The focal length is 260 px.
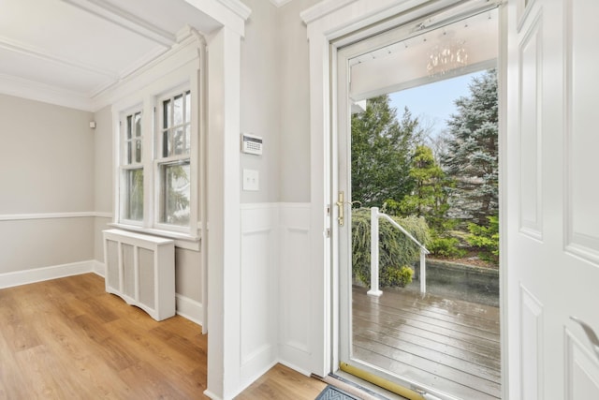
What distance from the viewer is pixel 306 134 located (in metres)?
1.73

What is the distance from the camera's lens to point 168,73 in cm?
279

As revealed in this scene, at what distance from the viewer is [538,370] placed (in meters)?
0.80

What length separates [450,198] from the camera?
1413 mm

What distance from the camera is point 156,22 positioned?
7.52 feet

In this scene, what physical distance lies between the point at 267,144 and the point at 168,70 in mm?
1821

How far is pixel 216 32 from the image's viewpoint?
1.50 meters

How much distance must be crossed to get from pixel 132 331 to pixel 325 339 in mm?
1763

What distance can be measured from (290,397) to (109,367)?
1278 mm

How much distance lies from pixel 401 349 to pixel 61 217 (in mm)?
4739

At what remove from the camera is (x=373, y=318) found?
5.62ft

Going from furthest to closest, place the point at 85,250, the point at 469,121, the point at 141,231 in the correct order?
the point at 85,250
the point at 141,231
the point at 469,121

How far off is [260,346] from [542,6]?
202 centimetres

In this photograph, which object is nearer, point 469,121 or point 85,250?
point 469,121

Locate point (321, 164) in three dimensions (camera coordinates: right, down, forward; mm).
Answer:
(137, -221, 1643)

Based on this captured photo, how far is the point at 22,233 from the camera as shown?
3574 mm

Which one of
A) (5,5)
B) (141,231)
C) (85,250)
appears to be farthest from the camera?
(85,250)

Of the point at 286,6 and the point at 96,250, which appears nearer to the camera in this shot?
the point at 286,6

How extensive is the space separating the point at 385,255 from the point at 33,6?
333cm

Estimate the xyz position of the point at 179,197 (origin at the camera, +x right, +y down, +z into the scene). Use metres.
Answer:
(-1.31, -0.03, 2.88)

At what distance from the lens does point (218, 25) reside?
1463 millimetres

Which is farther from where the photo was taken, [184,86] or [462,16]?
[184,86]

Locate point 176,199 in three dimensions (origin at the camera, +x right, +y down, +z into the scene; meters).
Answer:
(-1.35, -0.01, 2.91)
